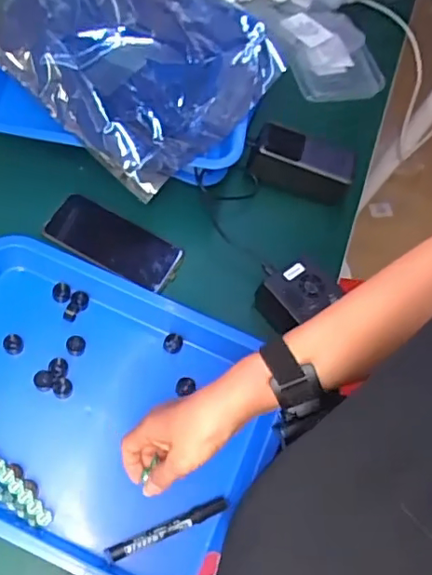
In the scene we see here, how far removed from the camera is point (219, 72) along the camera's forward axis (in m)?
0.695

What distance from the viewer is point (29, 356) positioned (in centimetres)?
56.3

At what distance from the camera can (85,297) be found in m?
0.621

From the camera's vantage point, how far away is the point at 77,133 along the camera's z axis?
638mm

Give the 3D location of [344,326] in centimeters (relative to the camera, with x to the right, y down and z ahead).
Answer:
(9.2, 3.2, 42.6)

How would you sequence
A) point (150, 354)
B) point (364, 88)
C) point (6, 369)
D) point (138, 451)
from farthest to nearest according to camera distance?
point (364, 88), point (150, 354), point (6, 369), point (138, 451)

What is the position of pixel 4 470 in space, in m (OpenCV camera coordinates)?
(-0.207, 0.179, 0.487)

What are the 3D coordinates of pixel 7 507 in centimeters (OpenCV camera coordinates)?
(-20.4, 21.6, 48.4)

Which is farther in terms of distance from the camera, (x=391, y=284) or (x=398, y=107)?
(x=398, y=107)

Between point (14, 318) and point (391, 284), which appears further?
point (14, 318)

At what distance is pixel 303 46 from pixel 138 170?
0.373 meters

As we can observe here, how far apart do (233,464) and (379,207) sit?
4.260 feet

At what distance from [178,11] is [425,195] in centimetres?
120.9

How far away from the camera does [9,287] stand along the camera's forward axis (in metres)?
0.610

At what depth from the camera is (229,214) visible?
0.714 meters

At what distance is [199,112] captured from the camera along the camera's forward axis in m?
0.694

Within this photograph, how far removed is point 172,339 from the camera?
2.025ft

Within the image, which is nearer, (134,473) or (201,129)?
(134,473)

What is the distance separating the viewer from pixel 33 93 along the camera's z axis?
64.9 centimetres

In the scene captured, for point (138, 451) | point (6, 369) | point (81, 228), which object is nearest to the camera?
point (138, 451)

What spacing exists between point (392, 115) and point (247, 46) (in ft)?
1.445

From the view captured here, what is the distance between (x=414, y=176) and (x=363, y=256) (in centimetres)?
26.5

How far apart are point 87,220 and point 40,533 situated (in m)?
0.376
